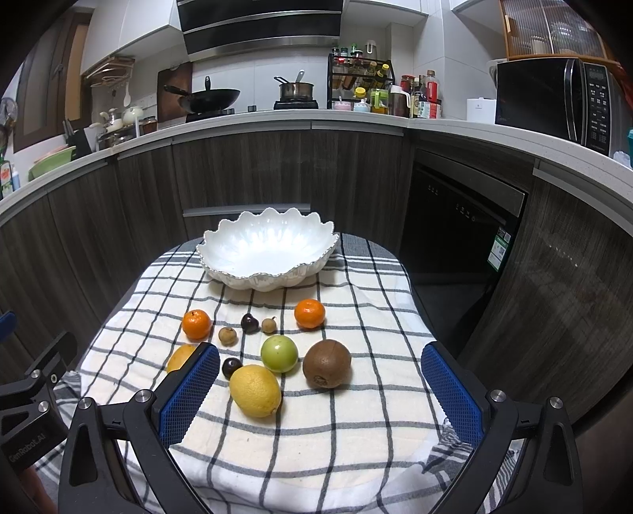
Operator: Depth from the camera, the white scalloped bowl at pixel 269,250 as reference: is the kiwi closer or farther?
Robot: closer
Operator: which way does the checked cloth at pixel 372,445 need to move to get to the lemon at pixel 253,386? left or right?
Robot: left
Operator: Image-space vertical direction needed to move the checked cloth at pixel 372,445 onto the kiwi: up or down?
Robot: up
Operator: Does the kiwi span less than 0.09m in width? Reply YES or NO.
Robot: YES
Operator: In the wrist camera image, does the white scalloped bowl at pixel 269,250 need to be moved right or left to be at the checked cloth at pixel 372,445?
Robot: right
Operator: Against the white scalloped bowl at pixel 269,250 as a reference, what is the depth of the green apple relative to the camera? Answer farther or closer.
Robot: closer
